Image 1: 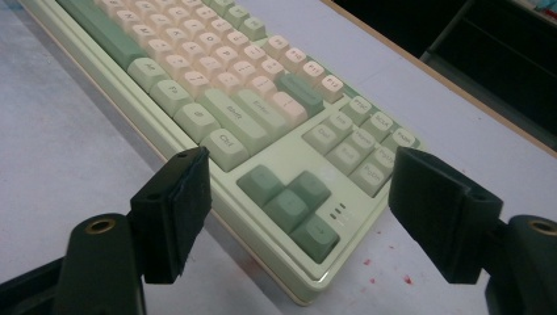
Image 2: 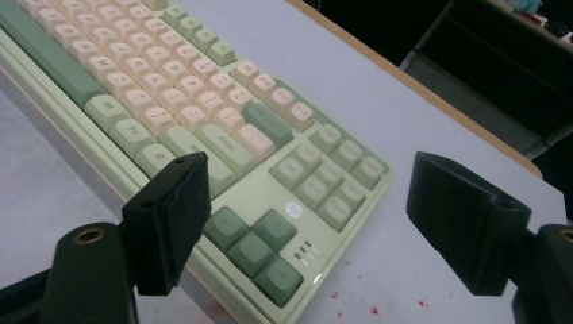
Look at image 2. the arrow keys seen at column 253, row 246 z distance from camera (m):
0.15
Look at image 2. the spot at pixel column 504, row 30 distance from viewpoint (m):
1.26
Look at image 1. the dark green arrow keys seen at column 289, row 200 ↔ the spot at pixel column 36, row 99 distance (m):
0.16
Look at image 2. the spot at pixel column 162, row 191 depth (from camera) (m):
0.07
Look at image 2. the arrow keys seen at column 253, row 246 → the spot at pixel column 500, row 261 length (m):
0.10
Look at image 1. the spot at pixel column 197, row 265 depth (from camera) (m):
0.14
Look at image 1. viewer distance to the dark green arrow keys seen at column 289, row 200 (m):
0.14
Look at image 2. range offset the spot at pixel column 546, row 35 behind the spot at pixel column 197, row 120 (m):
0.85
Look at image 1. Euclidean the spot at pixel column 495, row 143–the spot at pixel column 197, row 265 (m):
0.36
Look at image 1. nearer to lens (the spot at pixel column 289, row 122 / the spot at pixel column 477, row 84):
spot at pixel column 289, row 122
